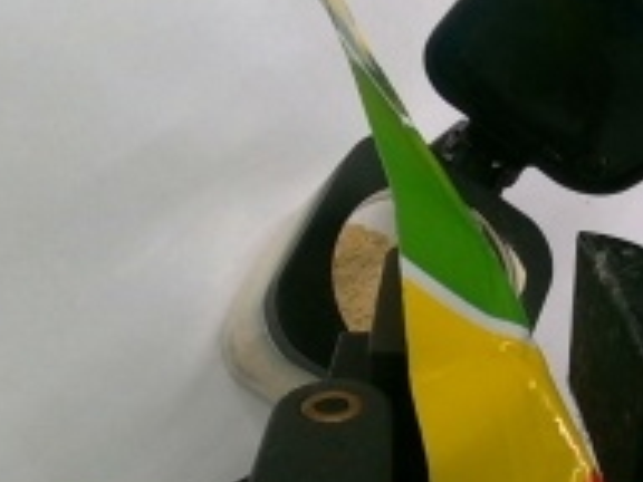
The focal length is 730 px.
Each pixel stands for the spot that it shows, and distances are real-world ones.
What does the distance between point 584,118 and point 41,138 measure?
0.18 metres

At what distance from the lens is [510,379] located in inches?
3.26

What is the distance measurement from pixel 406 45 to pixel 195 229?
0.414 feet

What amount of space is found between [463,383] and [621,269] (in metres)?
0.03

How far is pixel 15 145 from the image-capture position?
10.35 inches

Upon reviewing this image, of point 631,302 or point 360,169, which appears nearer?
point 631,302

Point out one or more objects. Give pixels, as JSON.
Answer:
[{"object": "clear jar", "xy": [360, 269]}]

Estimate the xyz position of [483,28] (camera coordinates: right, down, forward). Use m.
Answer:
(0.042, -0.055, 0.185)

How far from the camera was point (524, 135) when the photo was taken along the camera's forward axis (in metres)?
0.21

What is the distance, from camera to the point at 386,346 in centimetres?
8.8

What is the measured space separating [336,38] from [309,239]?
0.14m

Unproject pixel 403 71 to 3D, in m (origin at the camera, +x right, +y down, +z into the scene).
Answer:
(0.037, -0.073, 0.318)

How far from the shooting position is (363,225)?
8.14 inches

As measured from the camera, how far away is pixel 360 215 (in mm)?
207

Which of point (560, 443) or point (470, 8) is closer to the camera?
point (560, 443)

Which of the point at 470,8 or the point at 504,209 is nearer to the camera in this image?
the point at 470,8

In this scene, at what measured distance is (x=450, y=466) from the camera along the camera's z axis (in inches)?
2.95

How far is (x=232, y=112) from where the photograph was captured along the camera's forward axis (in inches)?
11.39
